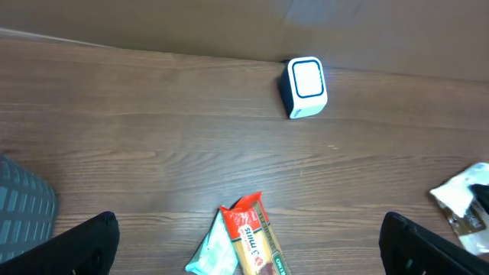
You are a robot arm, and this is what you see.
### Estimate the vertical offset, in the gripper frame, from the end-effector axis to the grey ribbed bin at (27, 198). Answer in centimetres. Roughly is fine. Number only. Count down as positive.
15

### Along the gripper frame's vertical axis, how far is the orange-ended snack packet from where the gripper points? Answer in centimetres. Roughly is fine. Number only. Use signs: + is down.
30

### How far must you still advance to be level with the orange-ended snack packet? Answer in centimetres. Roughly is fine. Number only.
27

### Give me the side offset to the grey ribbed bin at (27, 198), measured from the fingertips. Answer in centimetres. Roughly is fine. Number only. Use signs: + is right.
-30

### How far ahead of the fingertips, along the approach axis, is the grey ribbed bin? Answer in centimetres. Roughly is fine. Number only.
20

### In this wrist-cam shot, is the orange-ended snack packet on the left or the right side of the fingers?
right

